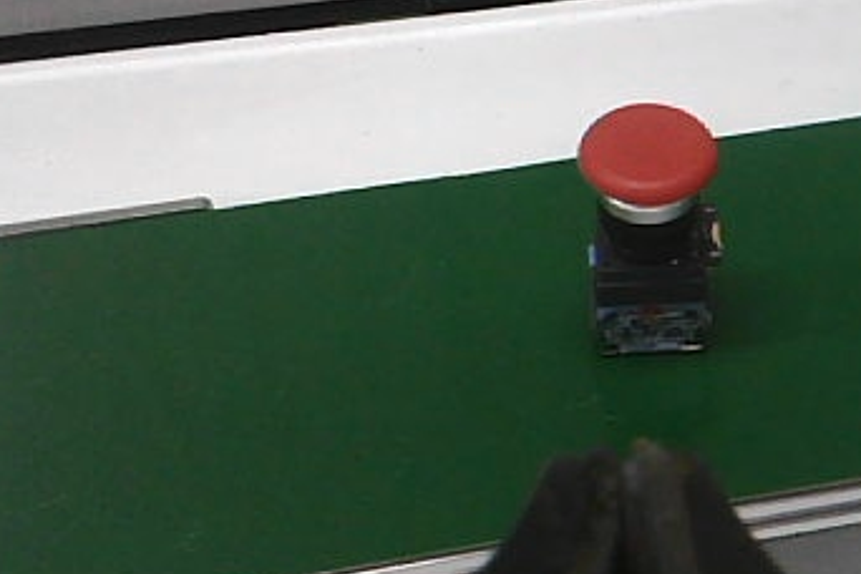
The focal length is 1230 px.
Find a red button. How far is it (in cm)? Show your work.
Pixel: (648, 157)
Opposite edges: (580, 154), (716, 154)
Apparent size = 716 − 580 = 136 px
Actual size ≈ 3.5 cm
Depth = focal length × actual size / apparent size = 1230 × 3.5 / 136 = 31.7 cm
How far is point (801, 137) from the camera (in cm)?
44.2
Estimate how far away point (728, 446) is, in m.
0.354
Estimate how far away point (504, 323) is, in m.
0.387
